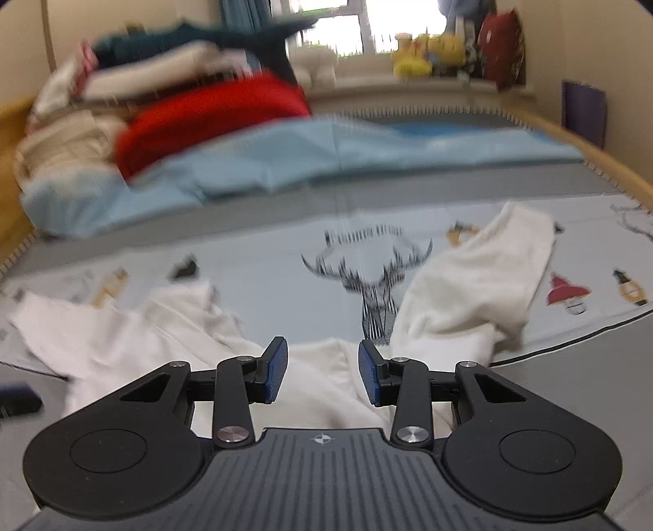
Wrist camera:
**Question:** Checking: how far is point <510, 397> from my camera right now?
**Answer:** 6.8 cm

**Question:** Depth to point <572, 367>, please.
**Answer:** 21.7 cm

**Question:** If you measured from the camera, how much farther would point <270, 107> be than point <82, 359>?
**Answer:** 31.5 cm

